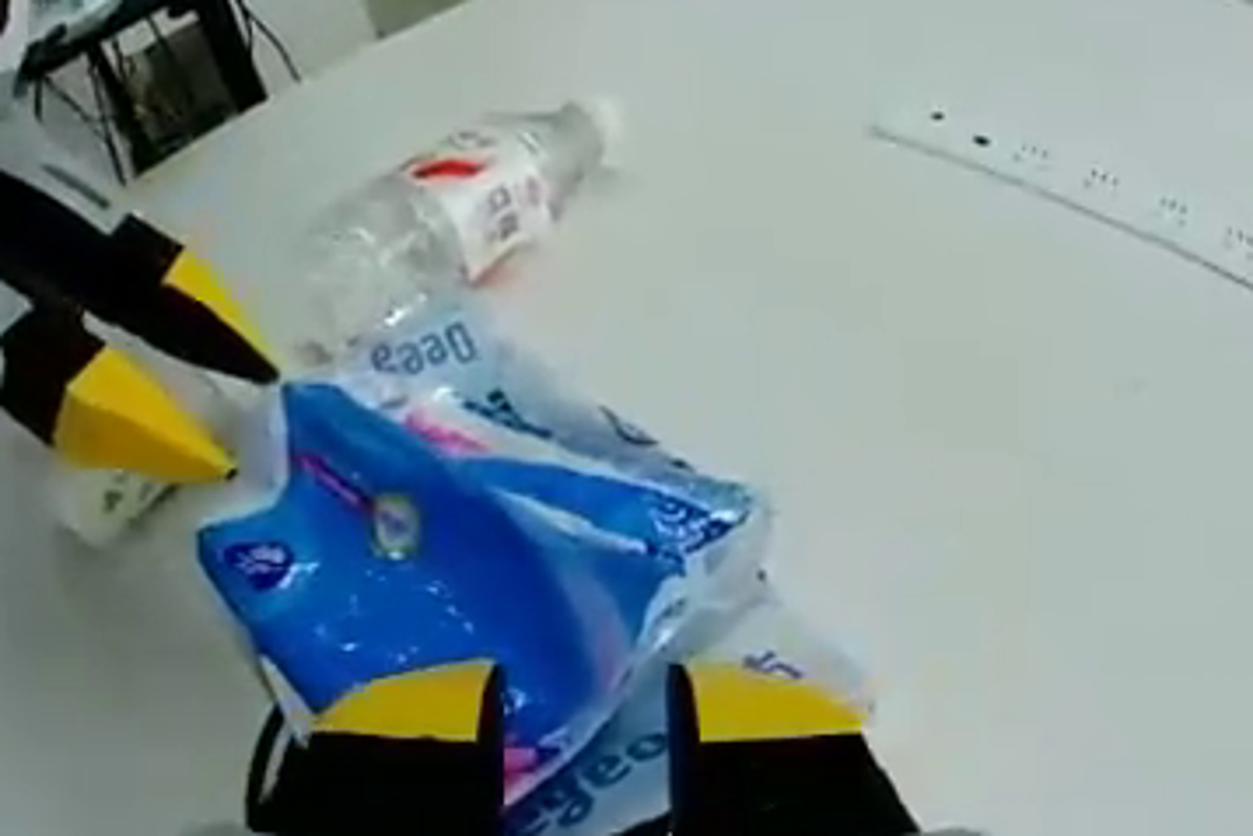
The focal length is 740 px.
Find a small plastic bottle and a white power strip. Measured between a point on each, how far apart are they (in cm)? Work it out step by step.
Small plastic bottle: at (428, 232), depth: about 28.7 cm
White power strip: at (1079, 180), depth: about 30.6 cm
Difference in the image plane: about 31.9 cm
Depth difference = 30.6 - 28.7 = 1.9 cm
Distance = sqrt(difference in the image plane^2 + depth difference^2) = sqrt(31.9^2 + 1.9^2) = 32.0 cm
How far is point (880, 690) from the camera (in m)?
0.166
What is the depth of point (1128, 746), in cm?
13.1
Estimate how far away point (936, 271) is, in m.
0.279
